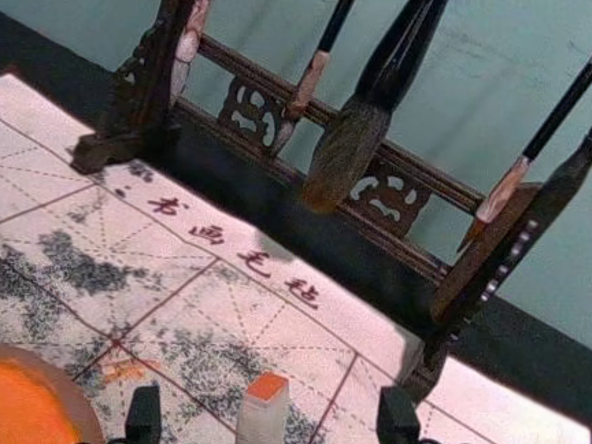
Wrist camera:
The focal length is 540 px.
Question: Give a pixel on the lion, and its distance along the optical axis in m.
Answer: lion not found

Question: Quick check: how far is point <541, 288> from point <514, 122> in m? Number only.
Answer: 0.134

Question: Checking: how far is the orange-ended block from my camera right now in m? Number only.
Answer: 0.164

Question: Can you tell how far point <402, 365> is from the camera in m? Number only.
Answer: 0.330

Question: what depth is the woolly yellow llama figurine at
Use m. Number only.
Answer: not in frame

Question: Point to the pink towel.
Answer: can't see any pink towel

